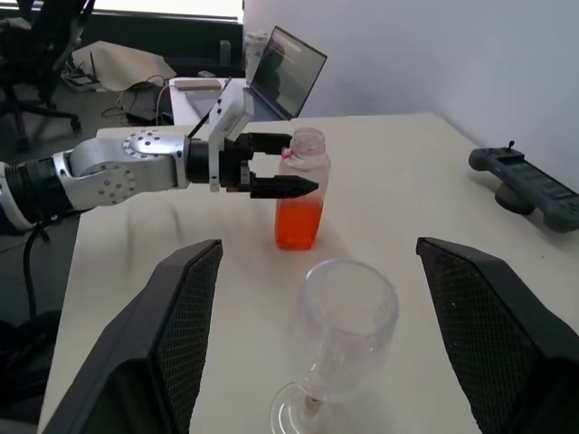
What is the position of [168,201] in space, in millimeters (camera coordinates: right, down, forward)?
(-168, -22, 513)

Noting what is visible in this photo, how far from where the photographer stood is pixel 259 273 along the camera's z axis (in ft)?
1.395

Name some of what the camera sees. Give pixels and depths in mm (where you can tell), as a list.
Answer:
- bottle (298, 222): 432 mm
- glass (339, 334)

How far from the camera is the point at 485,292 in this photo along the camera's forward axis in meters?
0.071

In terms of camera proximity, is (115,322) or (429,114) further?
(429,114)

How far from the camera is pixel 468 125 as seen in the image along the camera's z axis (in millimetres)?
783

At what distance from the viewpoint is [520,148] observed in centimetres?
67.4

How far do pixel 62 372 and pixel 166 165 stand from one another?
8.50 inches

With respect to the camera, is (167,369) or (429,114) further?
(429,114)

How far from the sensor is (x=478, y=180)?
0.652 m

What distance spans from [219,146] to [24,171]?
19.0 cm

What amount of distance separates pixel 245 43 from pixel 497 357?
1267mm

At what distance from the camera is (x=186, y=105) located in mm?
1065

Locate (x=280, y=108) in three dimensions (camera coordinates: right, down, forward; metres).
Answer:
(-0.013, -0.335, 1.097)

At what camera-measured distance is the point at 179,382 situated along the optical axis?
0.217 ft

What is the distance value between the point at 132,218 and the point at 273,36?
0.879 m

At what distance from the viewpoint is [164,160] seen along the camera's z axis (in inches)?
14.51
